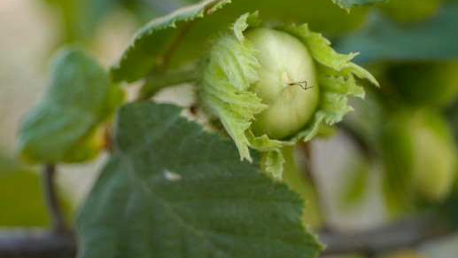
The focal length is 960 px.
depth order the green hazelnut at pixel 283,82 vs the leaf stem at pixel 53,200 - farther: the leaf stem
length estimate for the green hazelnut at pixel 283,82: 1.5 cm
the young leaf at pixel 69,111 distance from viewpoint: 15.9 cm
